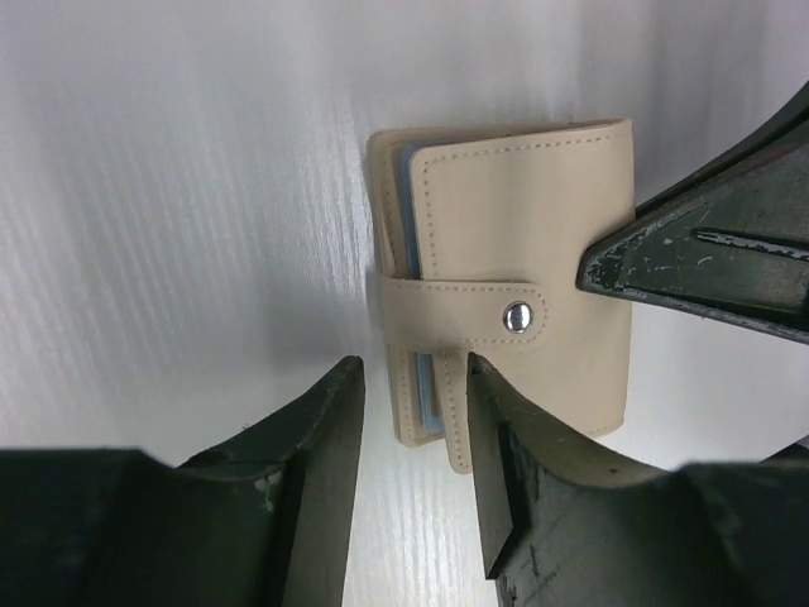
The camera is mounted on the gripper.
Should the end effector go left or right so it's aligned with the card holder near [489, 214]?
To line up with the card holder near [489, 214], the gripper must shift right.

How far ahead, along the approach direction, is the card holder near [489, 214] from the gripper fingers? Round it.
Counting only the direction the gripper points, the card holder near [489, 214] is ahead of the jaw tips by 0.03 metres.

